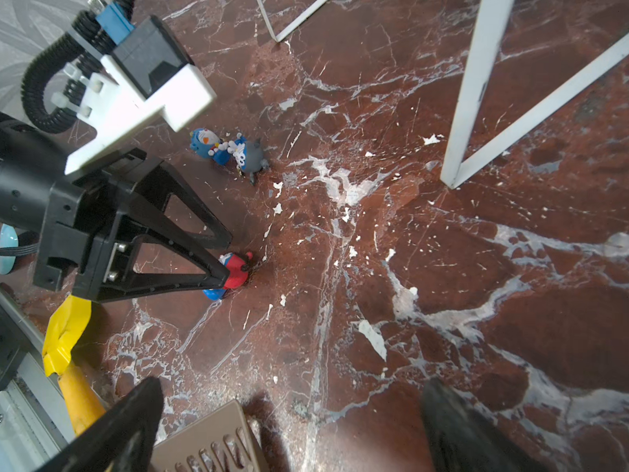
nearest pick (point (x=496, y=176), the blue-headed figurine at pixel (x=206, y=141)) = Point (x=496, y=176)
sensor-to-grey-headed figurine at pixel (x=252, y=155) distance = 25 cm
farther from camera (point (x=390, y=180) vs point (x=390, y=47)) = Point (x=390, y=47)
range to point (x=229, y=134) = 31 cm
